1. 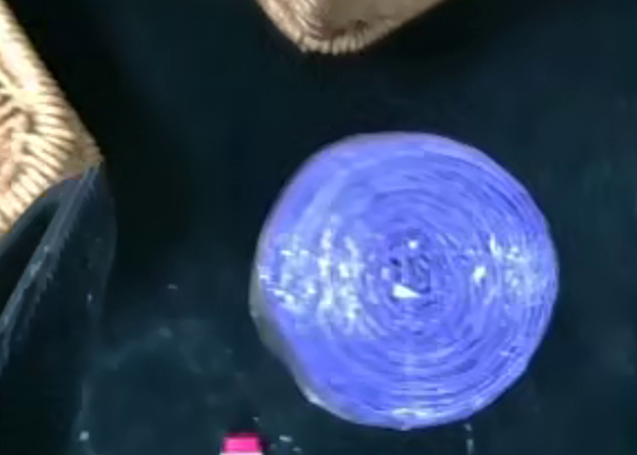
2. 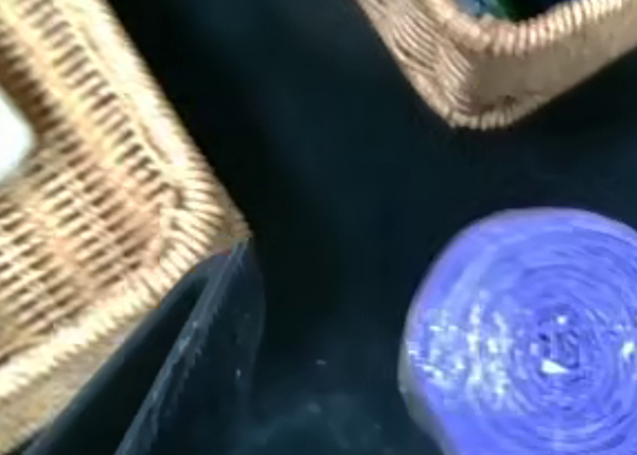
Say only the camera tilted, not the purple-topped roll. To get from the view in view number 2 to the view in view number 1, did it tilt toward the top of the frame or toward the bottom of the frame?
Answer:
Toward the bottom of the frame.
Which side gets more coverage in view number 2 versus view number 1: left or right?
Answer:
Left.
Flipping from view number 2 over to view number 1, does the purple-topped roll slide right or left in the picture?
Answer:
Left.
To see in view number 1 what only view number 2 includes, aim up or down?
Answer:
Up.
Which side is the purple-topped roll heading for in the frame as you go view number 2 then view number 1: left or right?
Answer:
Left.
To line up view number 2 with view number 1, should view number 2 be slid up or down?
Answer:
Up.
